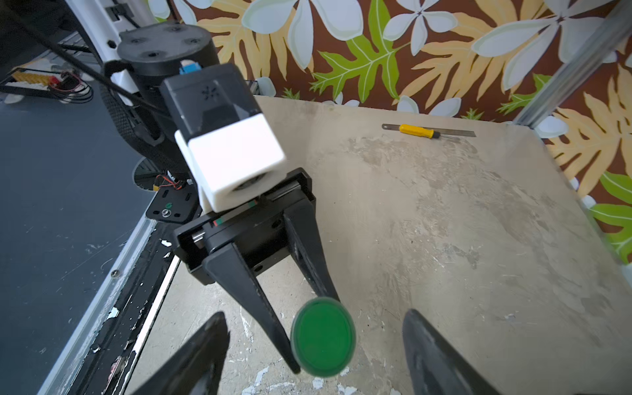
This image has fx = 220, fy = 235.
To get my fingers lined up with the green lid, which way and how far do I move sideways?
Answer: right 4 millimeters
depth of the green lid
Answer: approximately 111 millimeters
